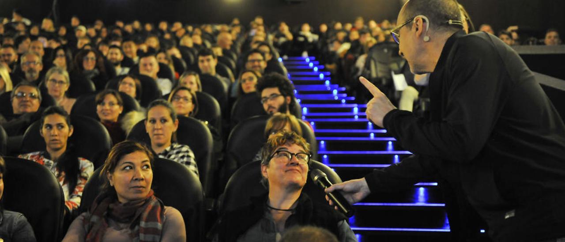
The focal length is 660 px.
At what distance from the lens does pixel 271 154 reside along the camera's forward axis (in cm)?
267

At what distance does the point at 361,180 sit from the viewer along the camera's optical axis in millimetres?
1998

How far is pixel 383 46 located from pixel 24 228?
540 centimetres

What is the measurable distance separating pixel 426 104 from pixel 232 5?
14153 mm

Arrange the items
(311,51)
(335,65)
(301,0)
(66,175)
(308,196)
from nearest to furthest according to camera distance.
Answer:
(308,196) < (66,175) < (335,65) < (311,51) < (301,0)

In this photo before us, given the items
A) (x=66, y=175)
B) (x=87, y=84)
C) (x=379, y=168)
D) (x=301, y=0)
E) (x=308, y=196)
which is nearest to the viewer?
(x=308, y=196)

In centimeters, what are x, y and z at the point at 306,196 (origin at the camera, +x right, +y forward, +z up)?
(10, 260, -30)

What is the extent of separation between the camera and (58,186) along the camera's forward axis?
292 cm

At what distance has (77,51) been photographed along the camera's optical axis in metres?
8.38

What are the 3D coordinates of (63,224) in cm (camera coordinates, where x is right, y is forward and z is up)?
(-105, 317, -50)

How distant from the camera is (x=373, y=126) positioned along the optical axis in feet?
18.4

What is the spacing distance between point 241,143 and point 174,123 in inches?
16.6

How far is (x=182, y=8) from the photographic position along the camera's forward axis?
746 inches

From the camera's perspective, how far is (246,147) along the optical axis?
3.93 meters

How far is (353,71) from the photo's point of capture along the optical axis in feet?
26.8

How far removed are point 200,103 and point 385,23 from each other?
33.6 ft

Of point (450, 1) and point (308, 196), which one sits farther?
point (308, 196)

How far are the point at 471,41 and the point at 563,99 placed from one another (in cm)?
304

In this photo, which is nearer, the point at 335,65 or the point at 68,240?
the point at 68,240

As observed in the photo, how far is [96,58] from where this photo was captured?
7.03m

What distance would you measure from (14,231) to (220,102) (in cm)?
321

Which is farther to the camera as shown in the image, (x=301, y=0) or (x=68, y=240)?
(x=301, y=0)

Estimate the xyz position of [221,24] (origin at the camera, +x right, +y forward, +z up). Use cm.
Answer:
(-154, 1677, 244)
